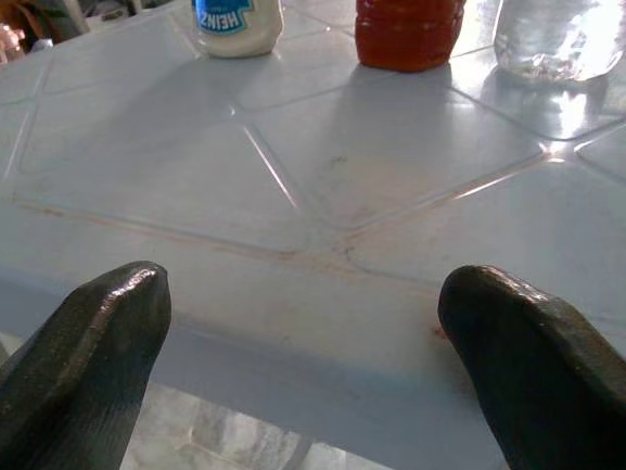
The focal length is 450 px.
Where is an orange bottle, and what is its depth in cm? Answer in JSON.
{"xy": [403, 35], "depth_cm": 23.9}
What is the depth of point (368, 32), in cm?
24.8
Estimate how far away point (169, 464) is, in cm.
84.0
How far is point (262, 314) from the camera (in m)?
0.117
